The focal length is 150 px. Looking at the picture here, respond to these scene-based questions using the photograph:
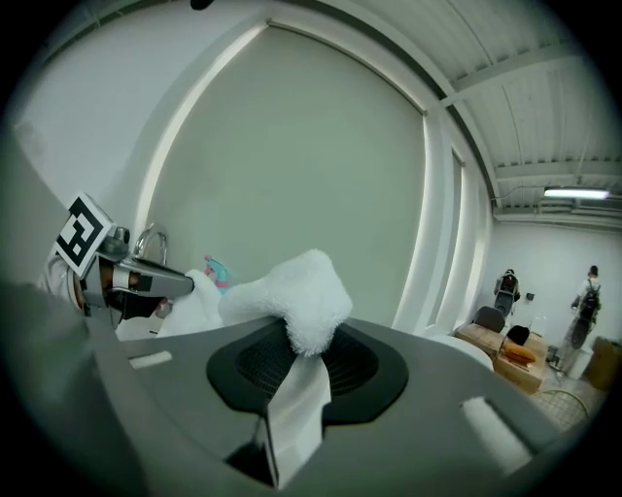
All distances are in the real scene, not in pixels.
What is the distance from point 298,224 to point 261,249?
18.7 cm

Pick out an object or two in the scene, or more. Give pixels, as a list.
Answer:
- towel (290, 292)

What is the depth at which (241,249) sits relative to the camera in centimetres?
54.2

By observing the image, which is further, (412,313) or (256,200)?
(412,313)

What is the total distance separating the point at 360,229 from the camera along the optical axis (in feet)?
2.432

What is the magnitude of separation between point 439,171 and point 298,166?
106.9cm

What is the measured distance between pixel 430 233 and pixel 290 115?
111.5cm

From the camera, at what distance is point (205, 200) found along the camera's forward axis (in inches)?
18.62

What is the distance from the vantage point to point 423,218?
0.922m

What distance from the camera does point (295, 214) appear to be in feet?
1.998

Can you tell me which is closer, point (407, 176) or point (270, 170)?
point (270, 170)

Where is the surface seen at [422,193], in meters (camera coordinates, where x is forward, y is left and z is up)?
(0.941, -0.860, 0.380)

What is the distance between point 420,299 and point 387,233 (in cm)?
53.1

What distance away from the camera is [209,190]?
0.474 m

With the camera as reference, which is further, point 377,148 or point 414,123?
point 414,123

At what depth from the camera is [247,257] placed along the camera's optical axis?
55.2 centimetres

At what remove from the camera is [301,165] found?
0.595m

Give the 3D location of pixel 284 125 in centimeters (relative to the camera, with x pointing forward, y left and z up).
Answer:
(54.5, 12.0, 52.4)
